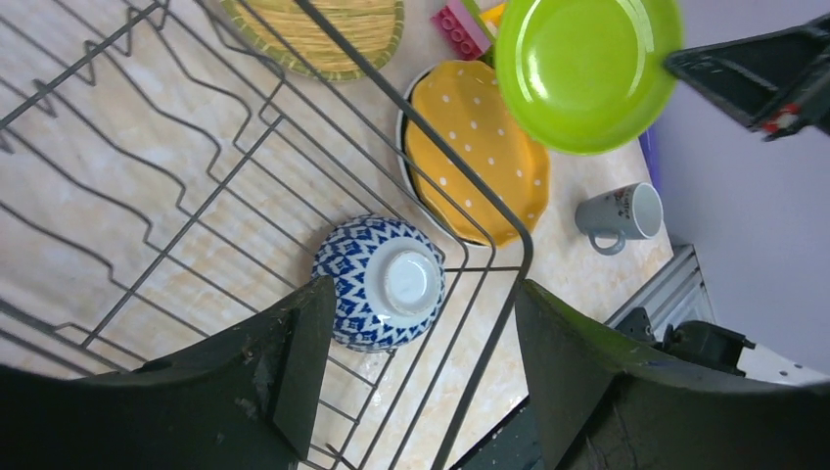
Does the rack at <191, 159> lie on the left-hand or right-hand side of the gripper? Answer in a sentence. With the gripper as reference, the rack at <191, 159> sits to the left.
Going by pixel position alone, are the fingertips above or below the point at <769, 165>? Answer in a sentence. In the frame, the fingertips are below the point at <769, 165>.
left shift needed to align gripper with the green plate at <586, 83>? no
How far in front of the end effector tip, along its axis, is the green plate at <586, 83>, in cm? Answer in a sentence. Along the tool axis, the green plate at <586, 83> sits beyond the tool tip by 22 cm.
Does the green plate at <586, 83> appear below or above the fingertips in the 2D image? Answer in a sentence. The green plate at <586, 83> appears above the fingertips in the 2D image.
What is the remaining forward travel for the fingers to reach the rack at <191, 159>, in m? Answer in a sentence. Depth-wise, along the approach, the rack at <191, 159> lies in front of the fingers by 0.16 m.
